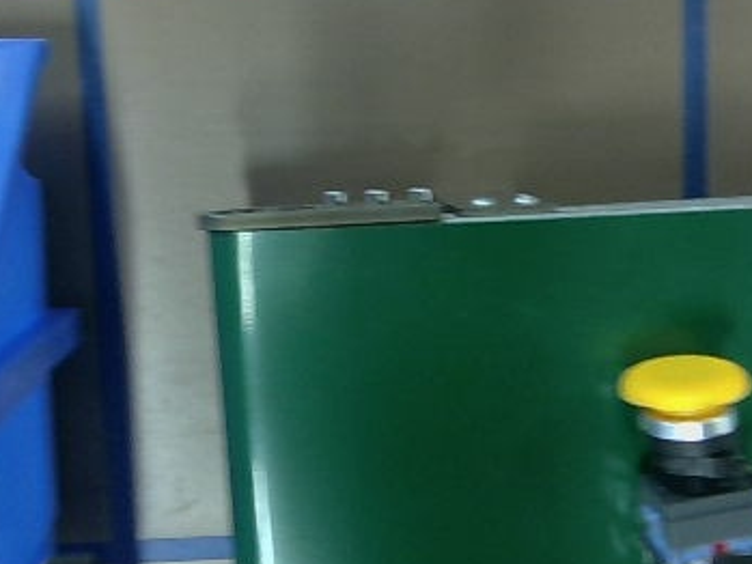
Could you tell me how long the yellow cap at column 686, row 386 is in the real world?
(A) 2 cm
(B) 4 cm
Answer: B
